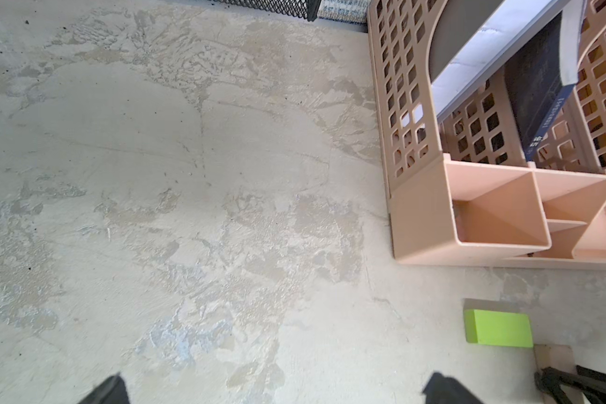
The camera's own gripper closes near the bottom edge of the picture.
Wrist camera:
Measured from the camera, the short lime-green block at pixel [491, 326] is thirty centimetres away.
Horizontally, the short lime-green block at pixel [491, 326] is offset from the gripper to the right.
